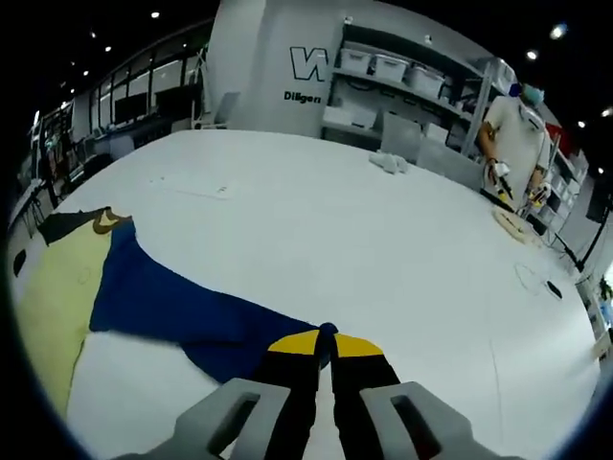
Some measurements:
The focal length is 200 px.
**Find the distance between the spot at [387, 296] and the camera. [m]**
0.238 m

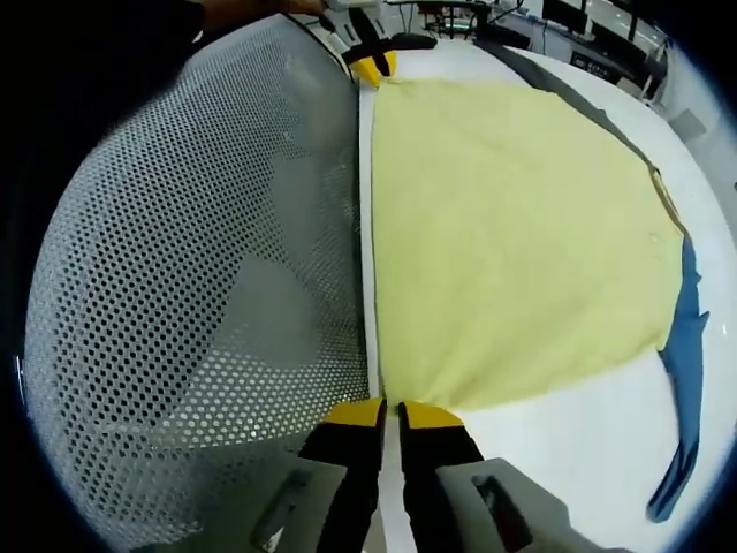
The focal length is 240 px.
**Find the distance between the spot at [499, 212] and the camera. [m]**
0.159 m

